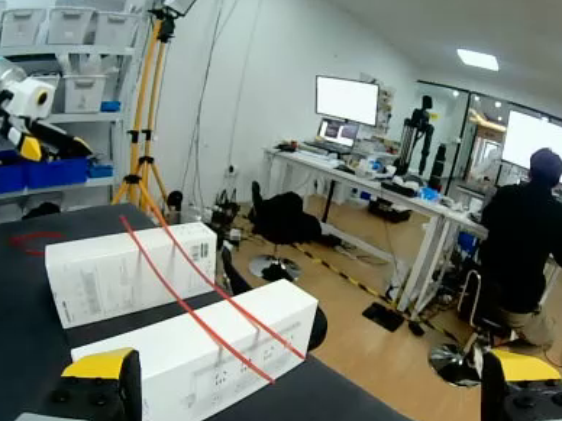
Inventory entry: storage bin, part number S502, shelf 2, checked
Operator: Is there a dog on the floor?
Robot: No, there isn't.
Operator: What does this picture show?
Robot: It shows a workshop or lab with two long white boxes and red strips on a dark surface in front, and a person in dark clothing at a long bench with screens behind.
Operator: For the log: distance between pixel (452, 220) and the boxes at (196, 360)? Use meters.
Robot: about 1.6 m
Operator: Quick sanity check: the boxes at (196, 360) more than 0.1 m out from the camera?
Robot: yes
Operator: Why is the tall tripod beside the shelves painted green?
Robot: The tripod by the shelves is actually yellow-orange, not green.
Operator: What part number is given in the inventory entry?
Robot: S502
